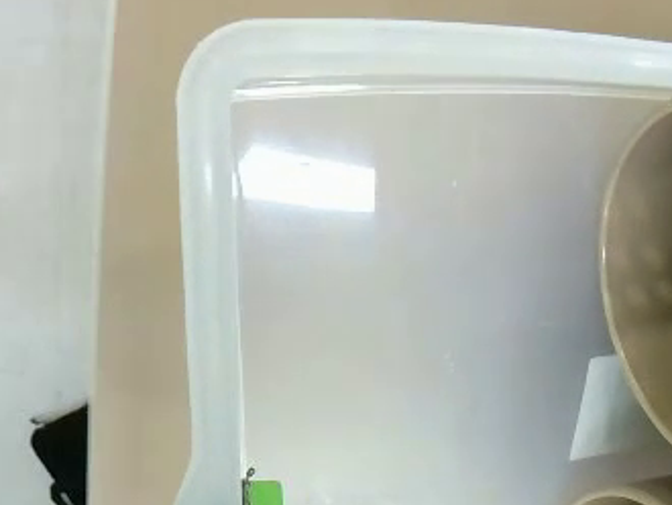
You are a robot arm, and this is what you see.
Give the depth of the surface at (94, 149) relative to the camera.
Approximately 110.5cm.
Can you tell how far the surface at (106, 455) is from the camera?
It's about 26.5cm away.
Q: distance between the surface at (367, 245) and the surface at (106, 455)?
Estimated: 13.9cm.
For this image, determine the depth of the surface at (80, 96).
I'd say 107.6cm.
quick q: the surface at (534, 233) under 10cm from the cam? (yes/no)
no
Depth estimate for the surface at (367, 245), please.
Looks like 20.3cm.
